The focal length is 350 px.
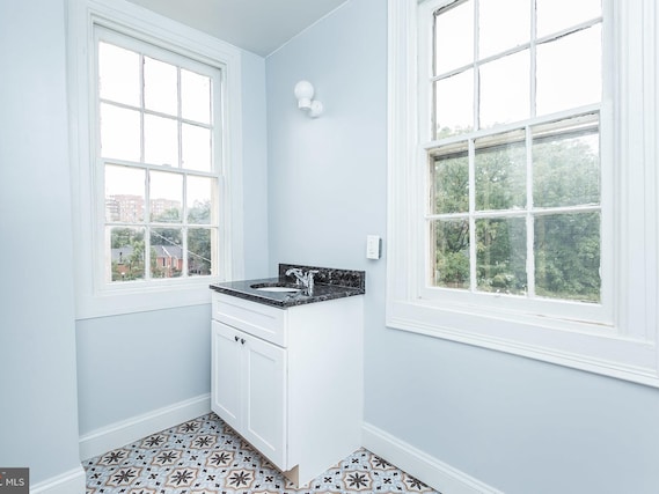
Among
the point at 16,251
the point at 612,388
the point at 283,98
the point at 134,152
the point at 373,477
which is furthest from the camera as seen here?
the point at 283,98

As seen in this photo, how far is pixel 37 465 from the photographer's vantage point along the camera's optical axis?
1.51m

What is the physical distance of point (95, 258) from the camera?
193 cm

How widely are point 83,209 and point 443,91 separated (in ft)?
6.47

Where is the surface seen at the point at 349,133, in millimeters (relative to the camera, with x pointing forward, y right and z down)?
(2061, 113, -661)

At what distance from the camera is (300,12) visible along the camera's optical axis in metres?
2.14

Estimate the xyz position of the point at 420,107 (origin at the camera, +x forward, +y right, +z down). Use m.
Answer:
(1.81, 0.46, -0.71)

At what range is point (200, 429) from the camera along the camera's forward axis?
216 cm

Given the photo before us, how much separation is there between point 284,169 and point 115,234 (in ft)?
3.78

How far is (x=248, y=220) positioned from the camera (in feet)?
8.41

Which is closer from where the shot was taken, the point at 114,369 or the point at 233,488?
the point at 233,488

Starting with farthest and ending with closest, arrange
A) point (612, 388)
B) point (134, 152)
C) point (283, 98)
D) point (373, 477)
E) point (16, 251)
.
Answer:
point (283, 98) > point (134, 152) > point (373, 477) > point (16, 251) > point (612, 388)

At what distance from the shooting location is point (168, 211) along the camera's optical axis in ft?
7.38

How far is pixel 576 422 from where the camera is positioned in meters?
1.29

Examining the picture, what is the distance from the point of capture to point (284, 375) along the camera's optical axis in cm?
161

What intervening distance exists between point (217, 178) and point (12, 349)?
4.81 feet

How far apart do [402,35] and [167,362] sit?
2.30 meters

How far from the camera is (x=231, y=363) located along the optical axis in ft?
6.50

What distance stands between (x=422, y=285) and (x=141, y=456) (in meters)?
1.77

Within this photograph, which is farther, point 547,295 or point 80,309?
point 80,309

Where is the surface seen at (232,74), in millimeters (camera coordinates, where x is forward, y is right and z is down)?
(2471, -688, -1217)

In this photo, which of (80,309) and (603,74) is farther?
(80,309)

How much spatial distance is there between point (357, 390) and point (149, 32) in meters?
2.42
